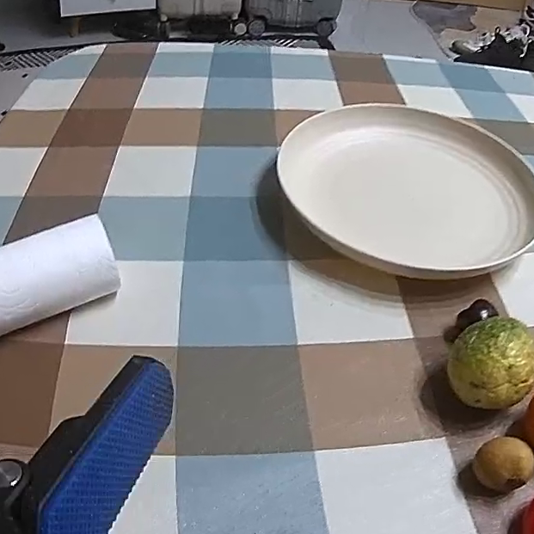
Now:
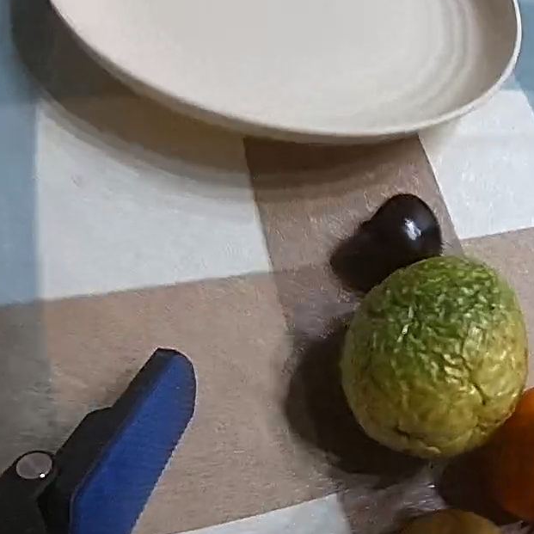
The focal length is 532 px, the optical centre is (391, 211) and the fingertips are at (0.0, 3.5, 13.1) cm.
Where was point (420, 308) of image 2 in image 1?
[479, 330]
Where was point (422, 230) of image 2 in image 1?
[489, 313]
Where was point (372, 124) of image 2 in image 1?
[463, 265]
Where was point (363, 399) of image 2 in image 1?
[455, 371]
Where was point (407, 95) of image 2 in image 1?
[483, 255]
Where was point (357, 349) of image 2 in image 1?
[452, 355]
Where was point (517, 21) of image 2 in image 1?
out of view
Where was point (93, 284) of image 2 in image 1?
[322, 339]
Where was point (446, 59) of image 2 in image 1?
[507, 232]
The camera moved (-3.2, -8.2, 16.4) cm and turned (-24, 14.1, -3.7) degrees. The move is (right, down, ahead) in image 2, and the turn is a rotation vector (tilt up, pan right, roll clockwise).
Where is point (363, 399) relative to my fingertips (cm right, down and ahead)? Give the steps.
In image 1: (455, 371)
Lens distortion: small
With the camera's turn undone = (455, 371) rotated by (24, -14.1, 3.7) degrees = (319, 142)
Disparity in y = 142 - 399 = -257 px
Pixels from centre = 142 - 211 = -69 px
Depth = (focal length × move down - pixels from centre × move ahead) / disparity = (532 × (-8.2) - (-69) × 16.4) / (-257) = (-4362.4 - (-1131.6)) / (-257) = -3230.8 / (-257) = 12.6 cm
Right of the camera ≈ -0.7 cm
Down from the camera ≈ 4.7 cm
Offset = (right, down, depth) - fingertips = (-0.7, 4.7, 12.6) - (0.0, 3.5, 13.1) = (-0.7, 1.2, -0.5) cm
Would the fingertips close on that exact spot? maybe
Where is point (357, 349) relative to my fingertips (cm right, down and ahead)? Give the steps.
In image 1: (452, 355)
Lens distortion: small
With the camera's turn undone = (452, 355) rotated by (24, -14.1, 3.7) degrees = (317, 127)
Disparity in y = 127 - 349 = -222 px
Pixels from centre = 127 - 211 = -84 px
Depth = (focal length × move down - pixels from centre × move ahead) / disparity = (532 × (-8.2) - (-84) × 16.4) / (-222) = (-4362.4 - (-1377.6)) / (-222) = -2984.8 / (-222) = 13.4 cm
Right of the camera = (x - centre x) × depth / focal length = (357 - 391) × 13.4 / 532 = -0.9 cm
Down from the camera = (y - centre y) × depth / focal length = (349 - 211) × 13.4 / 532 = 3.5 cm
Offset = (right, down, depth) - fingertips = (-0.9, 3.5, 13.4) - (0.0, 3.5, 13.1) = (-0.9, 0.0, 0.3) cm
Would the fingertips close on that exact spot? yes
